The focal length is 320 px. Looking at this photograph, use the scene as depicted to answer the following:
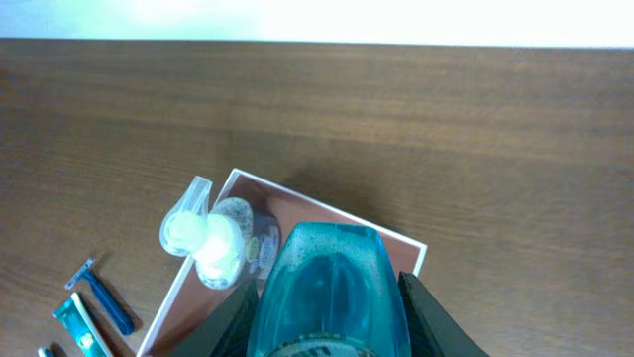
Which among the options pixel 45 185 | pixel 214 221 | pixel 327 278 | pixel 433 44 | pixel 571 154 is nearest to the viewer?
pixel 327 278

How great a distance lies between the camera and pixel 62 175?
1.621 feet

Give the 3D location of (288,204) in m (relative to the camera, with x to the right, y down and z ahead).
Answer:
(-0.024, 0.026, 0.305)

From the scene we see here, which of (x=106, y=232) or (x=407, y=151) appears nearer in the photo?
(x=407, y=151)

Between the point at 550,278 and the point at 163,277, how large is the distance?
0.43 meters

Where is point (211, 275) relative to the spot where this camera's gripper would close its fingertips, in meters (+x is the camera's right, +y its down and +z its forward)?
(-0.084, 0.045, 0.169)

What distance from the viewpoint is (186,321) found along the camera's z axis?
28.8 centimetres

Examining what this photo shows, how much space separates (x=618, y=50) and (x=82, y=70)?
78.4 centimetres

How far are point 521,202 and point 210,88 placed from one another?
0.43m

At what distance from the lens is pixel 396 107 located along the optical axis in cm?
40.3

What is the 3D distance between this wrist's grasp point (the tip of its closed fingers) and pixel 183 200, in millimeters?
168

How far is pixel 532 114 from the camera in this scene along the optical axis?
0.36 m

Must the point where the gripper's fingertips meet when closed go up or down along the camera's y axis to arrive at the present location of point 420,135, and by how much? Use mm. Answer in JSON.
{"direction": "up", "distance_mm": 85}

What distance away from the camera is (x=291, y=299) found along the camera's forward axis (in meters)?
0.08

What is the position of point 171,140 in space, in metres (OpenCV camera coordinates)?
(-0.208, -0.054, 0.468)

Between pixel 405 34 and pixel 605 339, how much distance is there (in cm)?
38.2

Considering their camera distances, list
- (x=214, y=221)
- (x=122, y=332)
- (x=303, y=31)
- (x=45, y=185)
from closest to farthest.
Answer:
1. (x=214, y=221)
2. (x=122, y=332)
3. (x=303, y=31)
4. (x=45, y=185)

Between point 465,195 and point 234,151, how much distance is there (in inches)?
11.49

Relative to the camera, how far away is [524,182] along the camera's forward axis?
34.1cm

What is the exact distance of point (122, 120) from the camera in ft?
1.65

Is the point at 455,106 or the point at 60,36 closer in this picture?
the point at 455,106

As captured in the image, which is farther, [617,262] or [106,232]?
[106,232]

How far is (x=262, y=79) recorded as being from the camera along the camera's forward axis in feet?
1.53

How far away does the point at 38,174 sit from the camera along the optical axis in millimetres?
506

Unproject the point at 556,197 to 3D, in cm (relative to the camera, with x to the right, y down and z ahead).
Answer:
(25.0, 2.1, 32.9)

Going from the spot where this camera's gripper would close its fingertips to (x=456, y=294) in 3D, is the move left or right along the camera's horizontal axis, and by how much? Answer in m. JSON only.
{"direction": "right", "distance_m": 0.143}

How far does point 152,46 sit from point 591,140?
24.98 inches
